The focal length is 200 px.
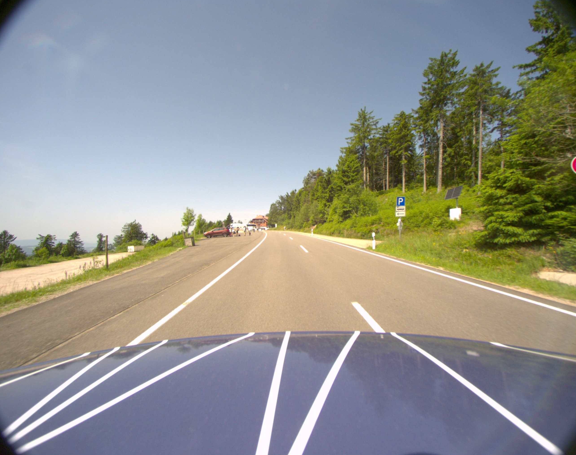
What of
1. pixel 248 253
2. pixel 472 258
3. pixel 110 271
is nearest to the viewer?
pixel 472 258

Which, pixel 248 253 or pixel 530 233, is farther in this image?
pixel 248 253

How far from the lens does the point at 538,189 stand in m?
6.73

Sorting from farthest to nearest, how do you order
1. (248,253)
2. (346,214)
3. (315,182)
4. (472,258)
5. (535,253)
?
1. (315,182)
2. (346,214)
3. (248,253)
4. (472,258)
5. (535,253)

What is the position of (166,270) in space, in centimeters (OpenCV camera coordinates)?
(-519, 184, 876)

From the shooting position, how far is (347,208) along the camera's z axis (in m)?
32.9

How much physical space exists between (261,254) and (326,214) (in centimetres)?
3617

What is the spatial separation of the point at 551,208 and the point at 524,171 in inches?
64.0

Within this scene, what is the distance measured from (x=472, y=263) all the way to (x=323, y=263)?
19.3 feet

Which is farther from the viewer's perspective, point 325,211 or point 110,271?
point 325,211

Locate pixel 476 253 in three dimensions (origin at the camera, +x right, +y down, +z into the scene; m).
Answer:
(8.07, 1.10, 8.74)

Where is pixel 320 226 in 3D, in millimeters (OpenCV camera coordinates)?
(6705, -114, 42763)

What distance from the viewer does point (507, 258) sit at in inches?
279

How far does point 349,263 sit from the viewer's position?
9.04 meters

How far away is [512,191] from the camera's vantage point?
7335mm

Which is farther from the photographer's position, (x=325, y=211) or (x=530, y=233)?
(x=325, y=211)

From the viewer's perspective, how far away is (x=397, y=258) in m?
10.1

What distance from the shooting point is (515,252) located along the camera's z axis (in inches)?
282

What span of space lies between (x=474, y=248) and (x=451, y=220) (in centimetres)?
997

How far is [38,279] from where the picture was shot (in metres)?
32.5

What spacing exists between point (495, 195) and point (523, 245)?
2.03 meters

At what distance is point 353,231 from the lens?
26688 mm

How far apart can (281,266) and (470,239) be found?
9253mm
